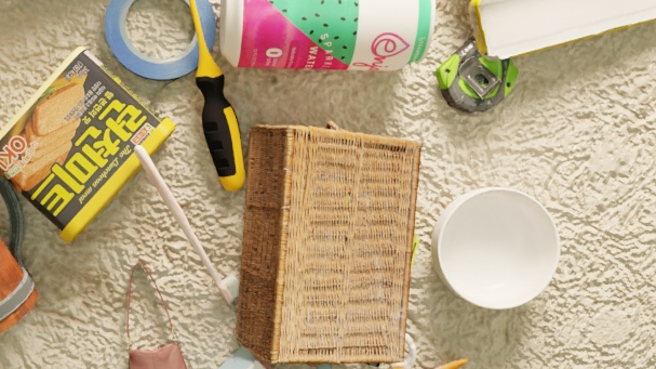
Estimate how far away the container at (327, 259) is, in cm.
81.0
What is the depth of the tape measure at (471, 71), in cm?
85.1
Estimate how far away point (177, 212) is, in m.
0.815
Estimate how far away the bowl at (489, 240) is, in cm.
85.6
